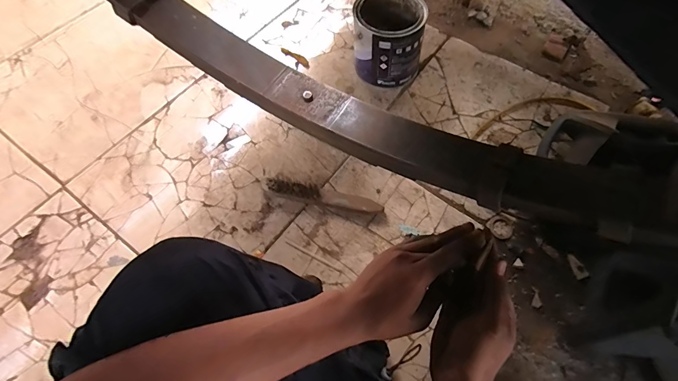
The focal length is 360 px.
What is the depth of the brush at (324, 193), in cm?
68.4
